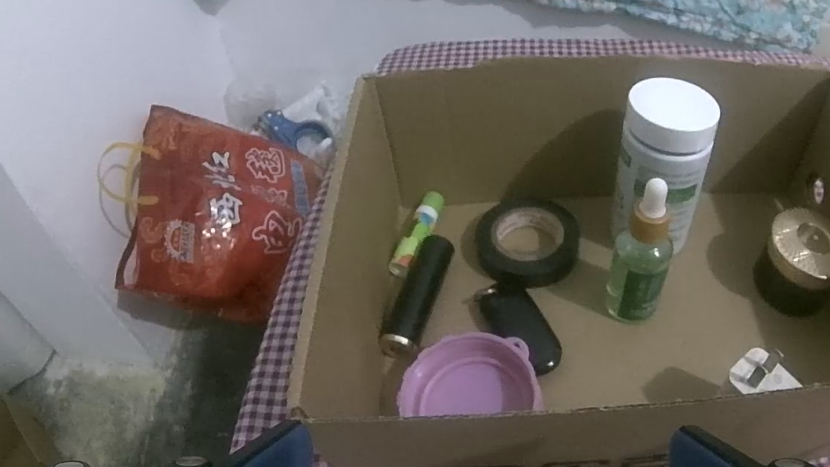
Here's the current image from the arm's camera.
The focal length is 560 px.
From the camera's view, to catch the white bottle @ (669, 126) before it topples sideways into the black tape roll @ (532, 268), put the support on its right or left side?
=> left
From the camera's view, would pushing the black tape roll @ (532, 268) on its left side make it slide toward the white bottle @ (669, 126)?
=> yes
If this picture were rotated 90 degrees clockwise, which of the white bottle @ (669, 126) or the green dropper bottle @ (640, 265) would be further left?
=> the green dropper bottle
